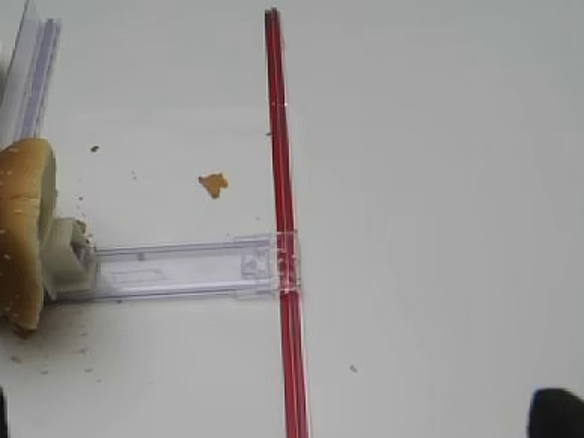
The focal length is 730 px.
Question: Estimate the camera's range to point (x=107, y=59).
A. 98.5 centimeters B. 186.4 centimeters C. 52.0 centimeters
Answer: C. 52.0 centimeters

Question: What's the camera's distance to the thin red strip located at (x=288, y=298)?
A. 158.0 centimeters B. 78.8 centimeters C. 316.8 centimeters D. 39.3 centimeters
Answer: D. 39.3 centimeters

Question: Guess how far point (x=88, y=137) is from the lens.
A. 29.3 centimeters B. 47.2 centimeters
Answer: B. 47.2 centimeters

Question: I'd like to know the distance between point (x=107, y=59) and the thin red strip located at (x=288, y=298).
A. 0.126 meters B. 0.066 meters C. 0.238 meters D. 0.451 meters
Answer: C. 0.238 meters

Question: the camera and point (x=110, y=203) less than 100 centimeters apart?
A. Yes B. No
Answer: A. Yes

